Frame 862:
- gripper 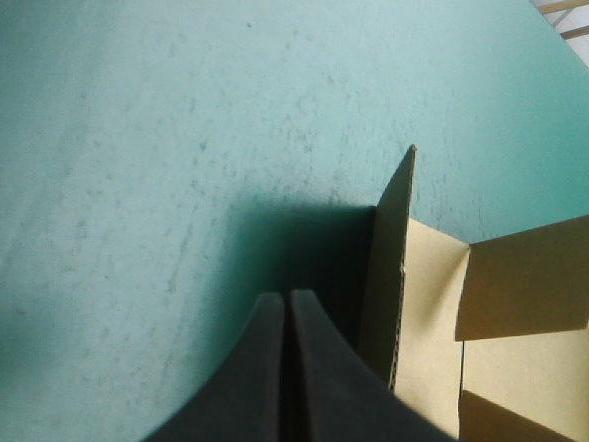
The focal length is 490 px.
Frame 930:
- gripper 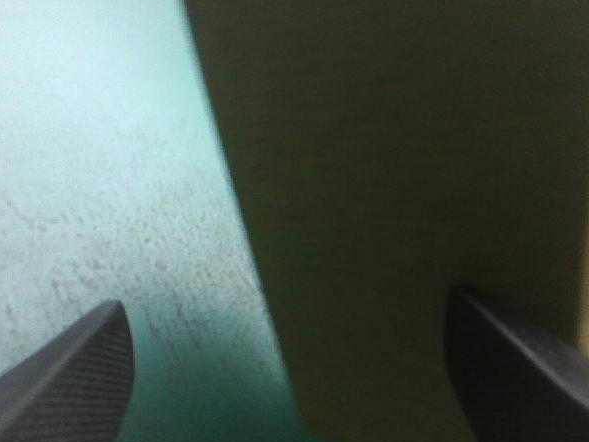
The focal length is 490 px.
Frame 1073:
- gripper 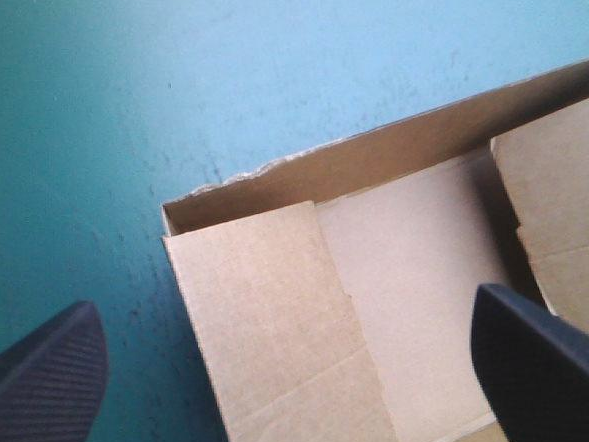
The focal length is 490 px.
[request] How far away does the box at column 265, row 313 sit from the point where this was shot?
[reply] 242 millimeters
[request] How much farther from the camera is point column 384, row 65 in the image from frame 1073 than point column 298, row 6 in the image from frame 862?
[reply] 61 millimeters
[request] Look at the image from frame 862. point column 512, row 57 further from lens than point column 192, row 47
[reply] yes
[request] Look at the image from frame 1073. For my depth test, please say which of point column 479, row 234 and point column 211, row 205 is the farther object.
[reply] point column 479, row 234
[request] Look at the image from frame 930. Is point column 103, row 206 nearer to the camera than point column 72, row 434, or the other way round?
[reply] point column 72, row 434
